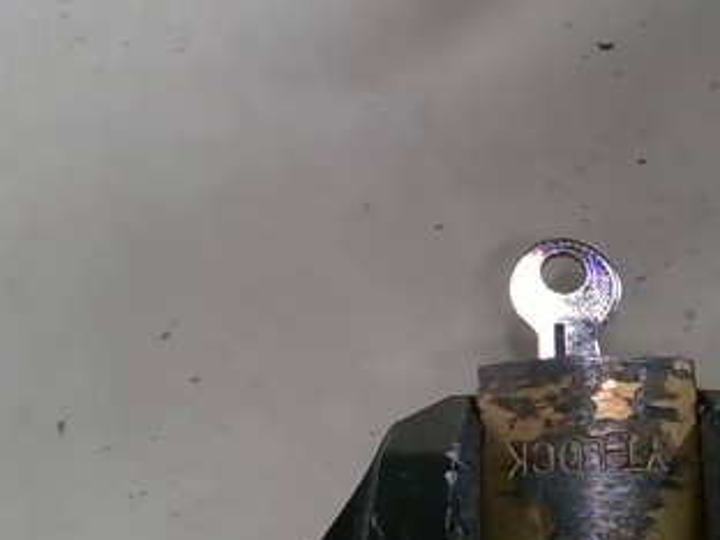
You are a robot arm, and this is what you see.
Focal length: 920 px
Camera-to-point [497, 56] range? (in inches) 4.8
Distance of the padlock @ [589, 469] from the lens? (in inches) 3.4
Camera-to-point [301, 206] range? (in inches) 4.7
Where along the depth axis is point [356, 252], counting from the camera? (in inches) 4.5
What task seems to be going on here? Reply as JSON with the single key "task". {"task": "handling a lock with a key in it"}
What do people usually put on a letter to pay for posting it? A postage stamp
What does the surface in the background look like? Plain grey with small dark specks
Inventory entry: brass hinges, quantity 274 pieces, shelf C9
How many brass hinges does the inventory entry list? 274 pieces
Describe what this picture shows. A worn brass-coloured lock body with a shiny round-headed key in it sits beside dark gripper-like parts, against a speckled grey surface.
